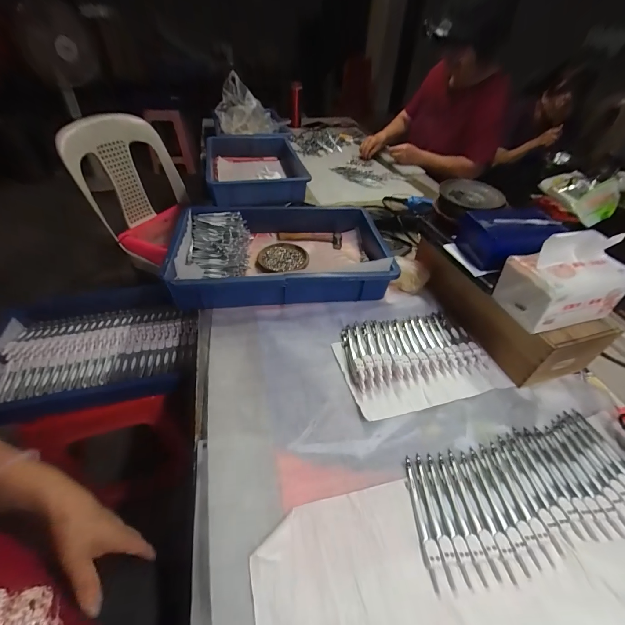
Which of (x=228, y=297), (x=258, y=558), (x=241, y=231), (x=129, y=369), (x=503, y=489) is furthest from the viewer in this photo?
(x=241, y=231)

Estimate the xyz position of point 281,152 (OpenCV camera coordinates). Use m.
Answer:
(-0.122, -0.627, 1.206)

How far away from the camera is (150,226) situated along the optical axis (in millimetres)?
1301

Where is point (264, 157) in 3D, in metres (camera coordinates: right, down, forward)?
(-0.191, -0.616, 1.223)

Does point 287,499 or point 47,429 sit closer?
point 287,499

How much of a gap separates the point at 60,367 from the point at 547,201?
1.77 metres

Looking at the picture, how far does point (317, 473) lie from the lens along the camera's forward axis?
1.253 feet

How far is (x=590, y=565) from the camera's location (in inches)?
12.76

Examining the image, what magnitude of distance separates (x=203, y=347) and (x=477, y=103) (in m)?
1.28

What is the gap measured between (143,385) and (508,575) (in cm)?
61.3

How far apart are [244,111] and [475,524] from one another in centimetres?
161.7

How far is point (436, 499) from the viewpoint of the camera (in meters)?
0.36

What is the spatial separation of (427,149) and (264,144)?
2.176 feet

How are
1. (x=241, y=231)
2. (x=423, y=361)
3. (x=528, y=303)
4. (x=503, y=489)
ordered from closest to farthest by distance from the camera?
(x=503, y=489), (x=528, y=303), (x=423, y=361), (x=241, y=231)

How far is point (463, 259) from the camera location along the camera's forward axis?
52.0 cm

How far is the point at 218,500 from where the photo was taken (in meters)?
0.33

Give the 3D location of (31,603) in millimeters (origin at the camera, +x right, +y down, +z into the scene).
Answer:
(-189, 196, 206)

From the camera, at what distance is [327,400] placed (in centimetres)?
45.4

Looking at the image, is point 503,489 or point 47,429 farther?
point 47,429

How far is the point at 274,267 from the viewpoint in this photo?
0.66 metres

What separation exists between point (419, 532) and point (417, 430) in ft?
0.40

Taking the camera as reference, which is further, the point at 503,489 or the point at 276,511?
the point at 503,489

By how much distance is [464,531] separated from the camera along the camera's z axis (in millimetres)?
342
